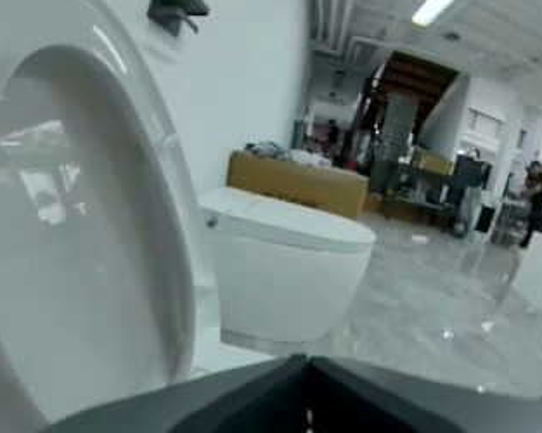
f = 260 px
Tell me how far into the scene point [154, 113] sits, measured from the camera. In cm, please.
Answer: 26.4 cm, roughly.
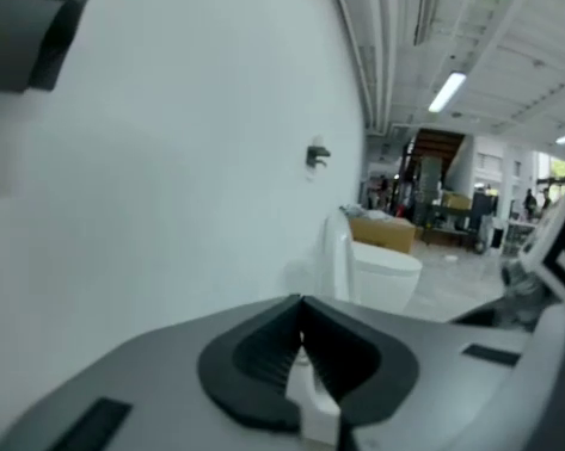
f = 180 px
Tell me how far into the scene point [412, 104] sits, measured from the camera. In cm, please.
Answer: 255.7 cm, roughly.
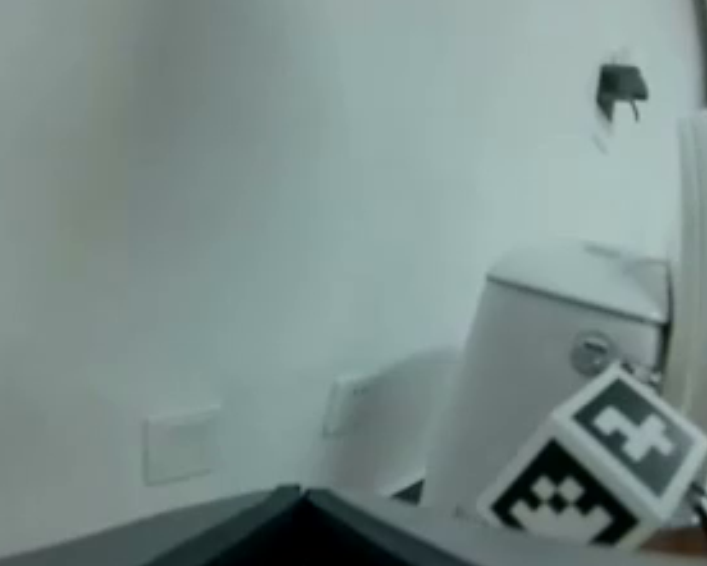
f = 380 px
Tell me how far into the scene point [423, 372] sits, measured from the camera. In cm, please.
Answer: 65.4 cm, roughly.
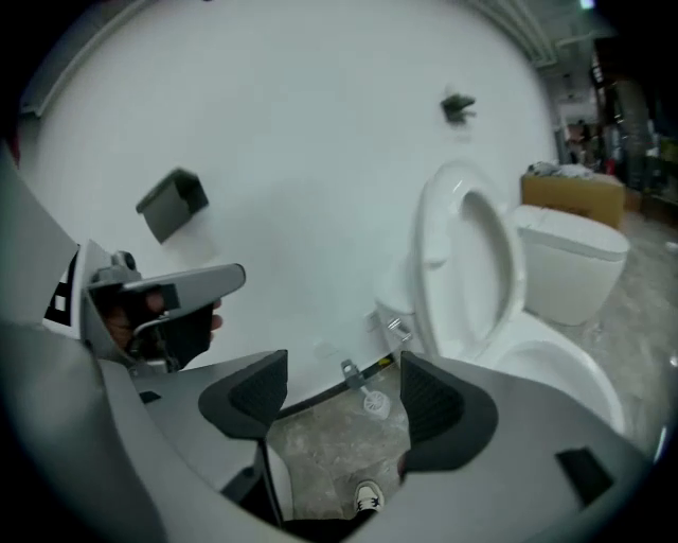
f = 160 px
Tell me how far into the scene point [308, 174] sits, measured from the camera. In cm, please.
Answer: 42.3 cm, roughly.
